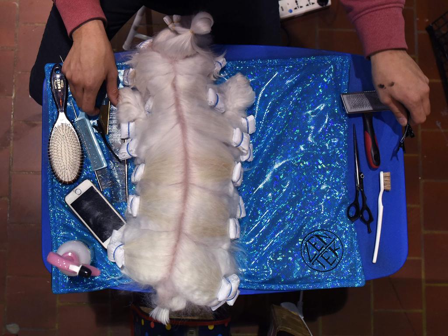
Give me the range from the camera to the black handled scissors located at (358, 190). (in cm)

112.5 cm

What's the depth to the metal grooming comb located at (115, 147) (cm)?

111.7 cm

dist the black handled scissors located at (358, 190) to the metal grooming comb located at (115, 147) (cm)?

48.8 cm

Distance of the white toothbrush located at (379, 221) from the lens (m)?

1.120 m

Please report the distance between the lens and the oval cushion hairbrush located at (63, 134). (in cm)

110.0 cm

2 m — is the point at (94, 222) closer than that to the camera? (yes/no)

Yes

